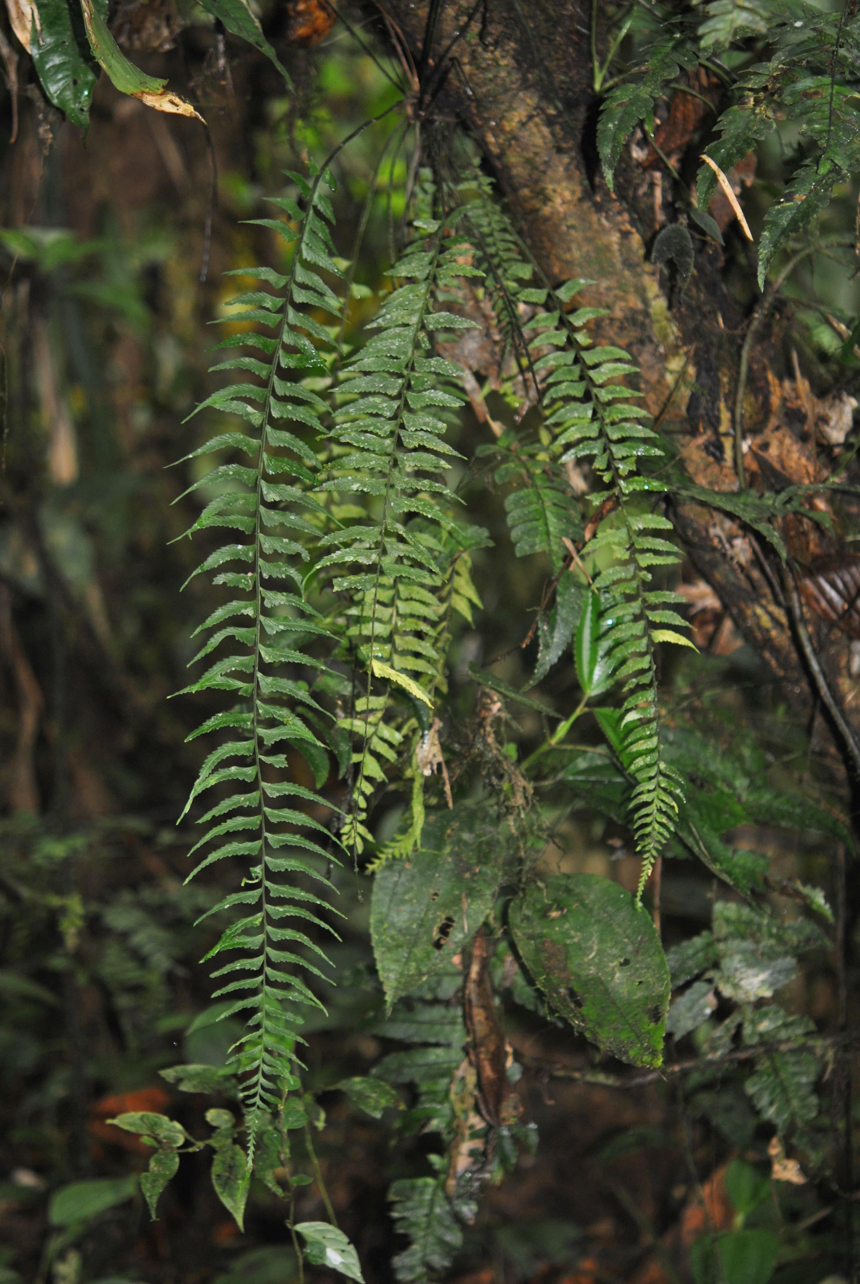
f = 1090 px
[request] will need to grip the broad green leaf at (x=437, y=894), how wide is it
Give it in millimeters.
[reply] About 57 millimeters
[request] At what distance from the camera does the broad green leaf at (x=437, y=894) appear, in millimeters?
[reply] About 547 millimeters
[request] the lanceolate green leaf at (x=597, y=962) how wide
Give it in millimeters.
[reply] About 63 millimeters
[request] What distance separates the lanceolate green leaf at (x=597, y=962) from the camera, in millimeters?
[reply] About 532 millimeters
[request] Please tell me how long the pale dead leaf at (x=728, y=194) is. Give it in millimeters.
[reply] About 45 millimeters
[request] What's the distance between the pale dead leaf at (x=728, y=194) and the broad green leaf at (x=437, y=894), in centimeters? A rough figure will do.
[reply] About 36 centimeters
